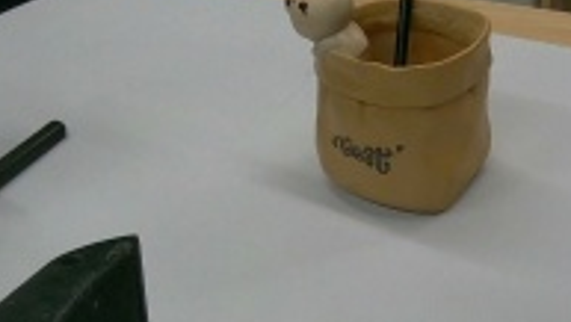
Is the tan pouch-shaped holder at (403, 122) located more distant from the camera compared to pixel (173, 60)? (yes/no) no
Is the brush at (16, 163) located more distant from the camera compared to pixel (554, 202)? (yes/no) yes
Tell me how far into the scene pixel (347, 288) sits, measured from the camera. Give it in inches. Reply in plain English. The estimated depth of pixel (347, 288) from the camera is 10.5in.
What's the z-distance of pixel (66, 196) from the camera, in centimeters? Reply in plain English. The depth of pixel (66, 196) is 36.5cm.
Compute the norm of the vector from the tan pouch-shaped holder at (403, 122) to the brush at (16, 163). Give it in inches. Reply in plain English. The actual distance between the tan pouch-shaped holder at (403, 122) and the brush at (16, 163) is close to 9.4in.
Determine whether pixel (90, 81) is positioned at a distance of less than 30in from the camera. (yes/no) yes
